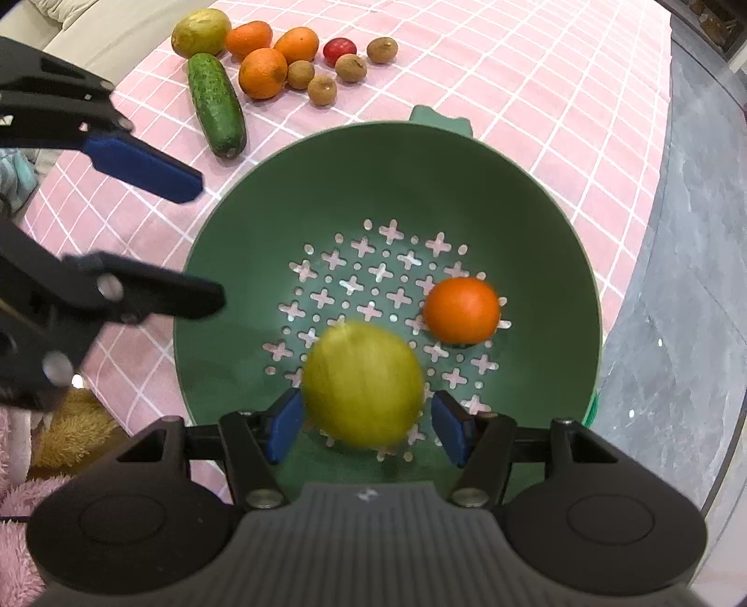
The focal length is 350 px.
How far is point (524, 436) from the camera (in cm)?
8.5
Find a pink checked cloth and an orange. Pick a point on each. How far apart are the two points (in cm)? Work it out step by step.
Pink checked cloth: pixel (564, 85), depth: about 25.1 cm
Orange: pixel (462, 308), depth: about 18.4 cm
Offset across the image: about 26.6 cm
Depth offset = 25.1 - 18.4 = 6.7 cm
Total distance = sqrt(offset across the image^2 + depth offset^2) = sqrt(26.6^2 + 6.7^2) = 27.4 cm
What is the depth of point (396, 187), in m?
0.190
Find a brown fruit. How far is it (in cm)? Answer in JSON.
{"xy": [351, 68], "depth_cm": 23.6}
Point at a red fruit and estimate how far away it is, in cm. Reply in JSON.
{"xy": [338, 47], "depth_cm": 24.1}
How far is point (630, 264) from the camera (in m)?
0.217
